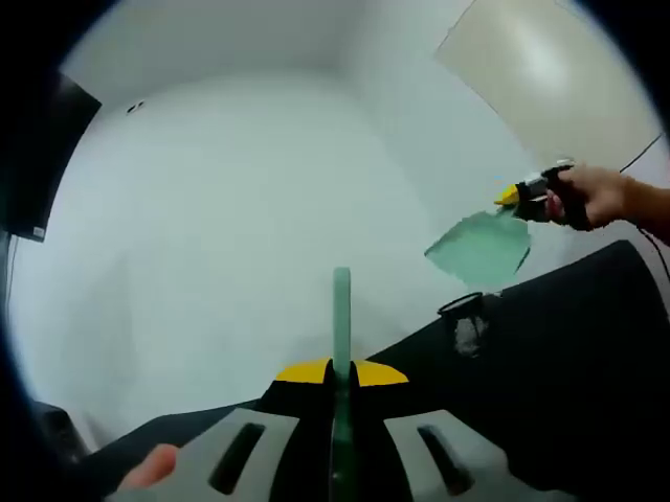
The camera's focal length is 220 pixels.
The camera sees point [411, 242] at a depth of 31.0 inches.
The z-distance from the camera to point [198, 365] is 18.2 inches.
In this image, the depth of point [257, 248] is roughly 24.2 inches.
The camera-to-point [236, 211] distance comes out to 24.7 inches.
